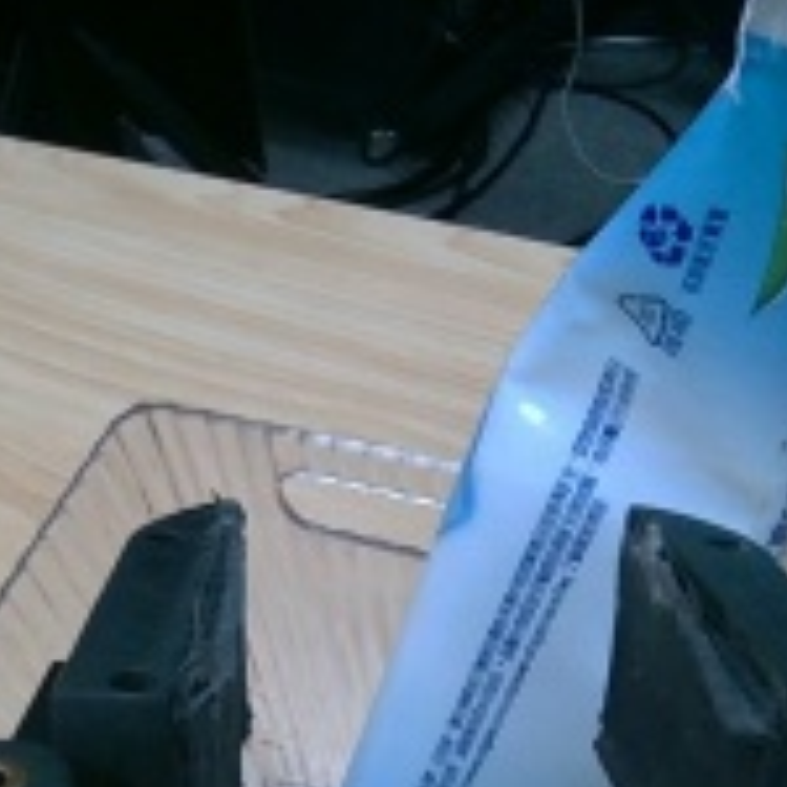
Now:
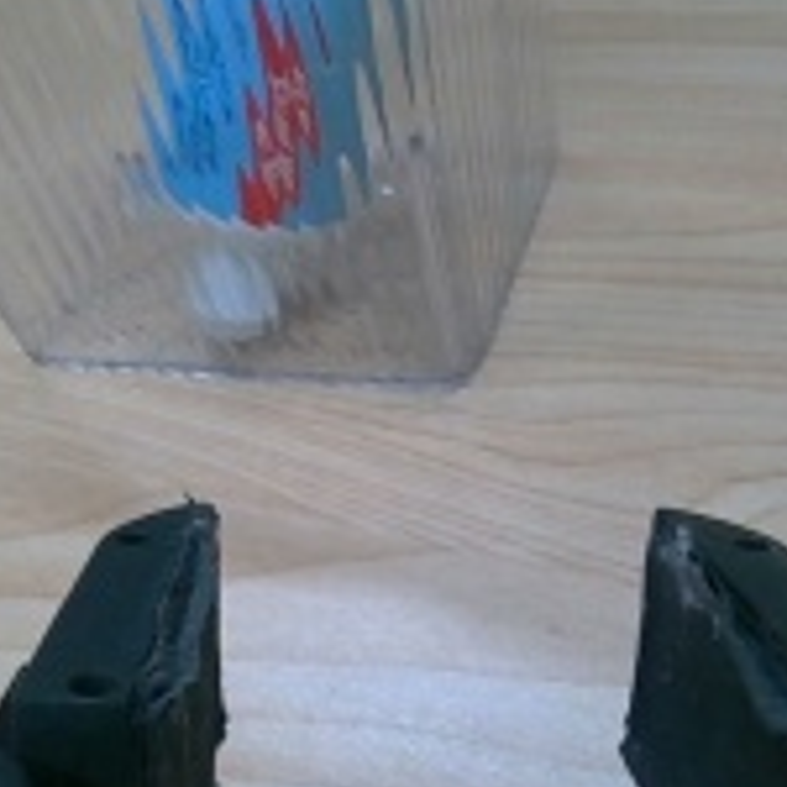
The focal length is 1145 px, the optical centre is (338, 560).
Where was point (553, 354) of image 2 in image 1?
out of view
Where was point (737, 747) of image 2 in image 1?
on the gripper
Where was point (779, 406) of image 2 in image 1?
out of view
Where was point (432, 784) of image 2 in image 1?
out of view
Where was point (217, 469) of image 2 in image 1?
out of view
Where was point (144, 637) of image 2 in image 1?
on the gripper
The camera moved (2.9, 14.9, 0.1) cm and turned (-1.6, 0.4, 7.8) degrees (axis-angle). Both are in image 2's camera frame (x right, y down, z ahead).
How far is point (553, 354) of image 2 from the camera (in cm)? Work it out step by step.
Match in image 1: out of view, so can't triangulate
Depth ~ 20.8 cm
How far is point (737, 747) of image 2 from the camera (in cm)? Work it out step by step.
Match in image 1: it moves with the camera, so can't triangulate
Depth ~ 8.3 cm
